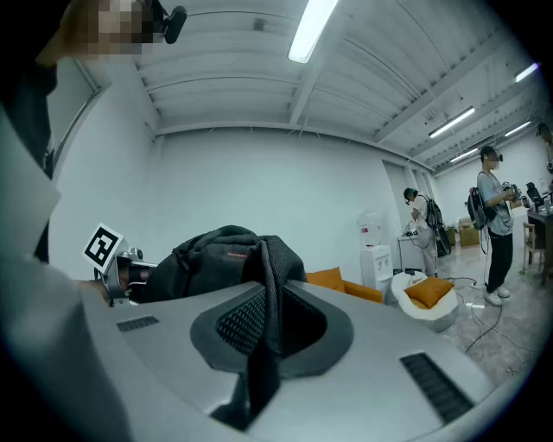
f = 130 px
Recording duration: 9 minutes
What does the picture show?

A wide-angle view of a white-walled room with a dark bag on a grey surface in front and people standing in the background at the right.

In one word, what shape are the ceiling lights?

Long

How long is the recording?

The recording is 9 minutes long.

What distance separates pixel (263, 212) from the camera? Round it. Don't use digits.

One hundred fifty-three centimetres.

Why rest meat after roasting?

Resting lets the juices settle so the meat stays moist when it is cut.

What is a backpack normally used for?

Carrying personal belongings

